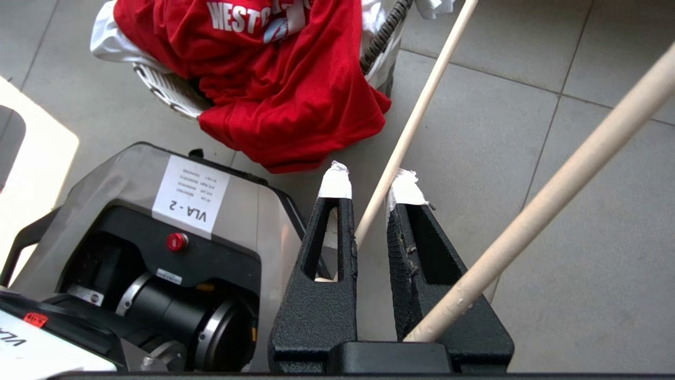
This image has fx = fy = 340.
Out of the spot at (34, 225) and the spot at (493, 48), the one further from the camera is the spot at (493, 48).
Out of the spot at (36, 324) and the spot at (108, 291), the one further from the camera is the spot at (108, 291).
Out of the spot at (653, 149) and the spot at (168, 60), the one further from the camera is the spot at (653, 149).
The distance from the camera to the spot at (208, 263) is 48.9 cm.
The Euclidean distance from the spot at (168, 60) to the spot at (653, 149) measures 81.4 cm.
